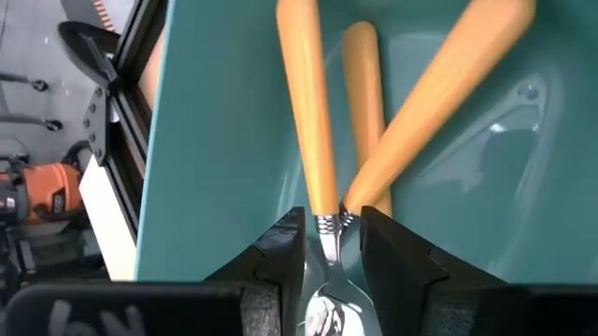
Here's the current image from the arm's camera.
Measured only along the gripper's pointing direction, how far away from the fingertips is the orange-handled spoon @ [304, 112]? approx. 2.5 centimetres
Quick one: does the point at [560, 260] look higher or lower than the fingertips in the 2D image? lower
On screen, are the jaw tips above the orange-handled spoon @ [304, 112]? no
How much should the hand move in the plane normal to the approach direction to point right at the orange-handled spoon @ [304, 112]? left: 0.9 centimetres / up: 3.6 centimetres
